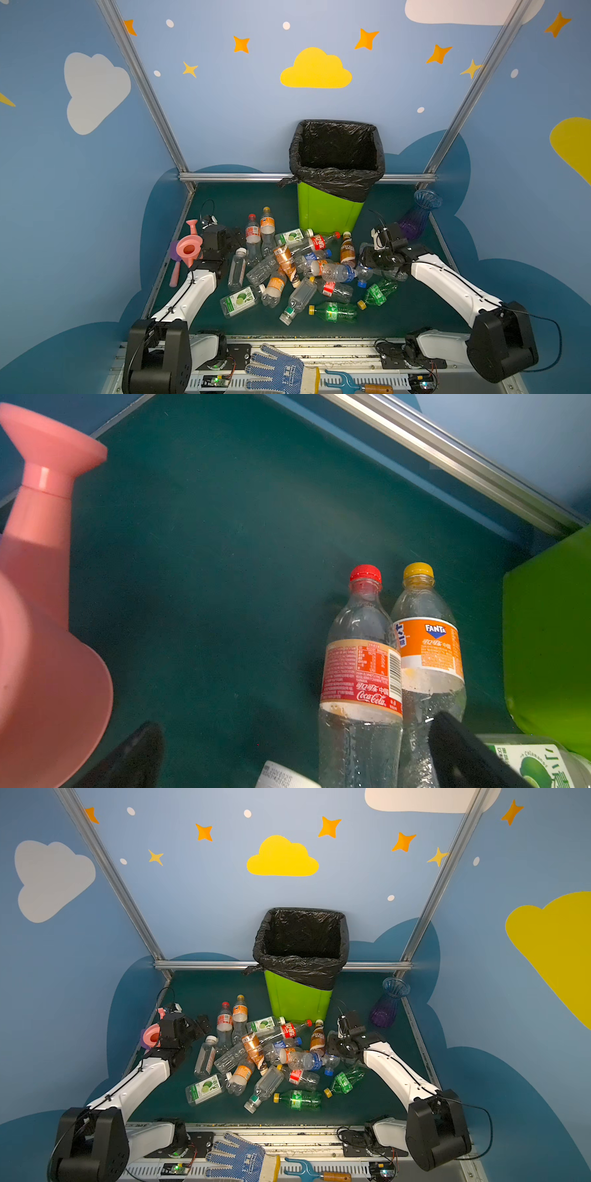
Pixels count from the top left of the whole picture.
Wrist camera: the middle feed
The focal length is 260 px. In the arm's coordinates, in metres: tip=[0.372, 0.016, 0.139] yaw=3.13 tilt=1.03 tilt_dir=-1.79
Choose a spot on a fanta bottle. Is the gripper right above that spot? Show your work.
Fanta bottle: pixel (429, 649)
Spot straight below the gripper: (234, 735)
Error right in the picture ~ 0.148 m
Error up in the picture ~ 0.057 m
Picture right, in the arm's axes = (cos(yaw), sin(yaw)) = (cos(3.13), sin(3.13)) = (-1.000, 0.012)
Picture up, in the arm's axes = (-sin(yaw), cos(yaw)) = (-0.012, -1.000)
Move = error right * picture right + error up * picture up = 0.148 * (-1.000, 0.012) + 0.057 * (-0.012, -1.000) = (-0.149, -0.055) m
Target = tip + move = (0.372, 0.016) + (-0.149, -0.055) = (0.223, -0.039) m
Distance to move = sqrt((-0.149)**2 + (-0.055)**2) = 0.159 m
Lined up (within 0.02 m)? 0.159 >= 0.02, so no
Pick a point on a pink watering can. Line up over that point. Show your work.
Pink watering can: pixel (1, 645)
Spot straight below the gripper: (234, 735)
Error right in the picture ~ -0.095 m
Error up in the picture ~ 0.022 m
Picture right, in the arm's axes = (cos(yaw), sin(yaw)) = (cos(3.13), sin(3.13)) = (-1.000, 0.012)
Picture up, in the arm's axes = (-sin(yaw), cos(yaw)) = (-0.012, -1.000)
Move = error right * picture right + error up * picture up = -0.095 * (-1.000, 0.012) + 0.022 * (-0.012, -1.000) = (0.095, -0.023) m
Target = tip + move = (0.372, 0.016) + (0.095, -0.023) = (0.467, -0.007) m
Distance to move = sqrt(0.095**2 + (-0.023)**2) = 0.098 m
Lined up before the move (within 0.02 m)? 0.098 >= 0.02, so no
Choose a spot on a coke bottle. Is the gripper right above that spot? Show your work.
Coke bottle: pixel (362, 677)
Spot straight below the gripper: (234, 735)
Error right in the picture ~ 0.080 m
Error up in the picture ~ 0.032 m
Picture right, in the arm's axes = (cos(yaw), sin(yaw)) = (cos(3.13), sin(3.13)) = (-1.000, 0.012)
Picture up, in the arm's axes = (-sin(yaw), cos(yaw)) = (-0.012, -1.000)
Move = error right * picture right + error up * picture up = 0.080 * (-1.000, 0.012) + 0.032 * (-0.012, -1.000) = (-0.080, -0.031) m
Target = tip + move = (0.372, 0.016) + (-0.080, -0.031) = (0.292, -0.015) m
Distance to move = sqrt((-0.080)**2 + (-0.031)**2) = 0.086 m
Lined up (within 0.02 m)? 0.086 >= 0.02, so no
